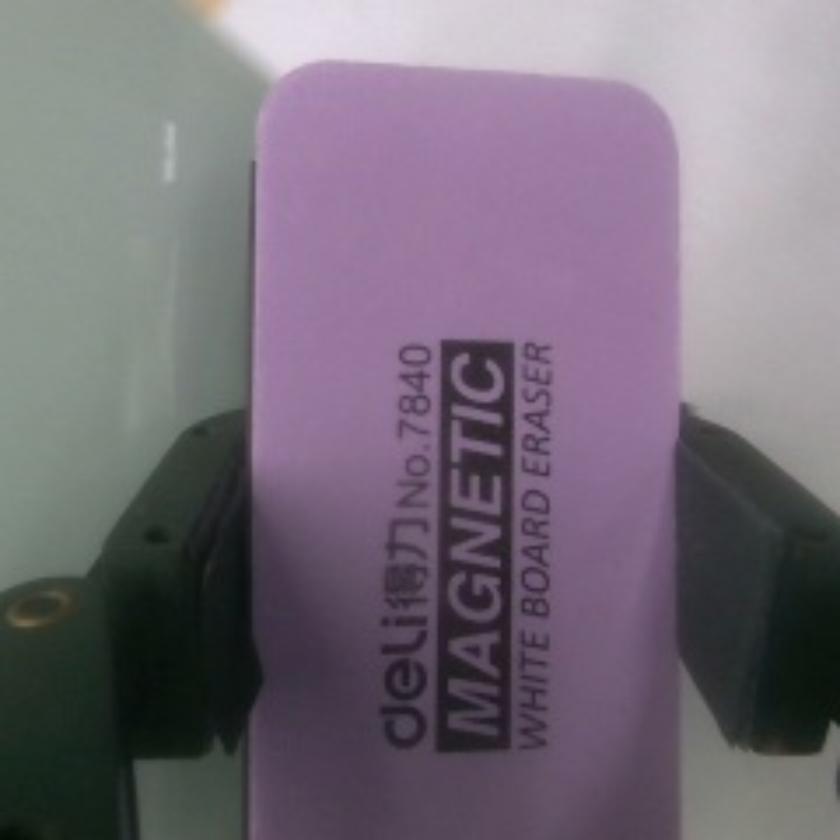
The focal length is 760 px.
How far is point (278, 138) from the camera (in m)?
0.080
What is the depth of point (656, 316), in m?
0.081
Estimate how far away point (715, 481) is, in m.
0.074
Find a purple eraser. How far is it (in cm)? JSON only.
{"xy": [463, 428], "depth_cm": 7.7}
